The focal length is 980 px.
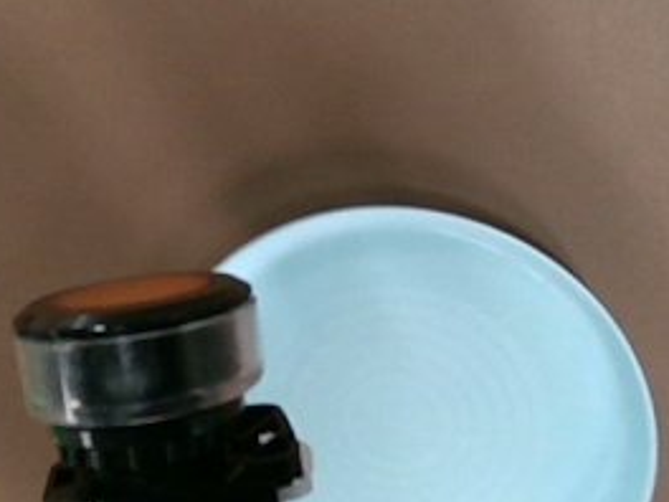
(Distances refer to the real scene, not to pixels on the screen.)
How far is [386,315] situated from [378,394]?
3.3 centimetres

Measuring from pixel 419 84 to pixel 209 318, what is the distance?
21.6cm

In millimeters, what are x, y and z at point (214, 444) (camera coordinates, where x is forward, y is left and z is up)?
(143, 18, -28)

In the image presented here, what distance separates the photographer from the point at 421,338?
0.366 metres

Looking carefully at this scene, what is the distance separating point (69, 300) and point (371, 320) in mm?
223

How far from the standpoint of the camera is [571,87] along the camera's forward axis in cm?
33.4

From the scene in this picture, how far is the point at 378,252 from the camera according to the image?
355 mm

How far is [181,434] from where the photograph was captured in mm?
139

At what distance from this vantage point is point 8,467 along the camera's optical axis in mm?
420

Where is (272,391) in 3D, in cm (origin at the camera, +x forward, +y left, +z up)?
(38.2, 2.5, -5.4)

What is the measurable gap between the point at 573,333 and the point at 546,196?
50mm

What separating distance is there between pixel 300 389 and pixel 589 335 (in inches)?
4.26

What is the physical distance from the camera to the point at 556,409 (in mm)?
367

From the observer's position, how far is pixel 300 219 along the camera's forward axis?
349 mm

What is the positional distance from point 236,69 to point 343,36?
0.131ft

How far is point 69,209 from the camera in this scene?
37.5 centimetres

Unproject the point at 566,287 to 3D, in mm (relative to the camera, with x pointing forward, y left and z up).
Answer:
(346, -79, -12)

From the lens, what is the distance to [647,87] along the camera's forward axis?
13.00 inches
